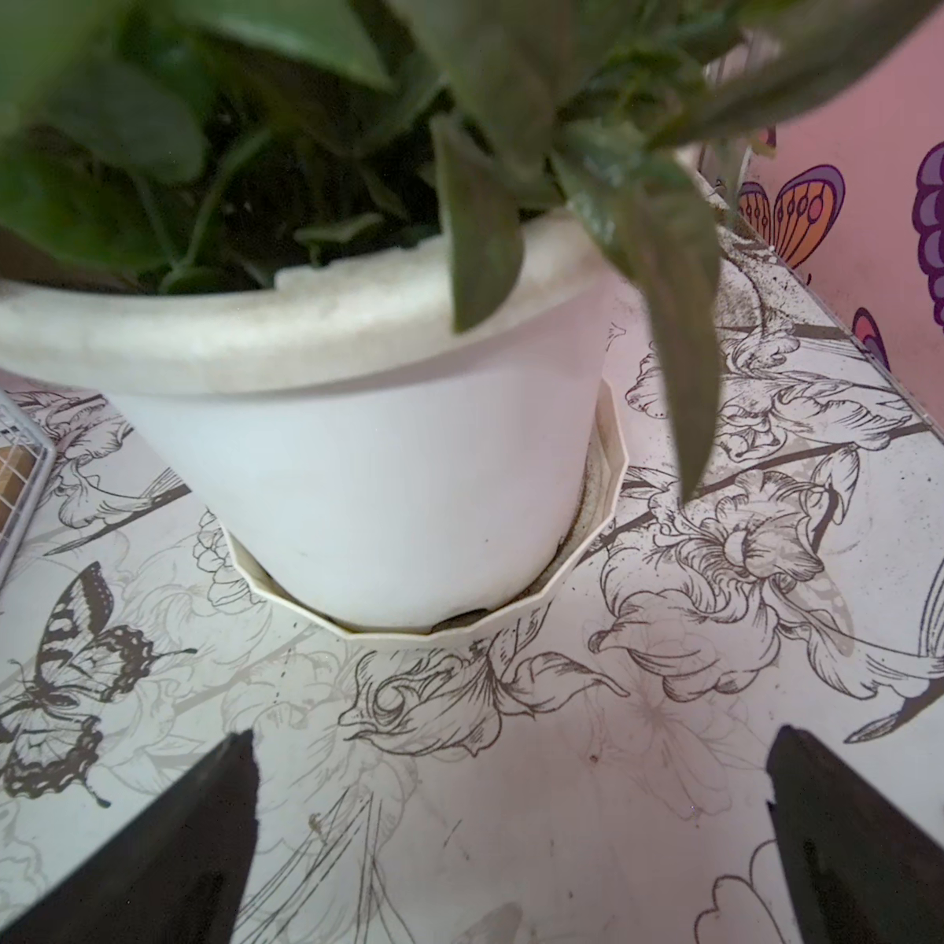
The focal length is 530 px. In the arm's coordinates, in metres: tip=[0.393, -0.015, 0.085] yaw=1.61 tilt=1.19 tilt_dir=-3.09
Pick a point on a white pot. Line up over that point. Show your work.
White pot: at (359, 457)
Spot straight below the gripper: (521, 841)
Offset right in the image ≈ -0.028 m
Offset up in the image ≈ 0.041 m
Image right, in the arm's axes = (cos(yaw), sin(yaw)) = (cos(1.61), sin(1.61)) = (-0.039, 0.999)
Image up, in the arm's axes = (-sin(yaw), cos(yaw)) = (-0.999, -0.039)
Move = offset right × image right + offset up × image up = -0.028 × (-0.039, 0.999) + 0.041 × (-0.999, -0.039) = (-0.040, -0.030) m
New position = tip + move = (0.393, -0.015) + (-0.040, -0.030) = (0.353, -0.045) m
Distance to move = √((-0.040)² + (-0.030)²) = 0.050 m
Lined up before moving (within 0.02 m)? 0.050 ≥ 0.02, so no
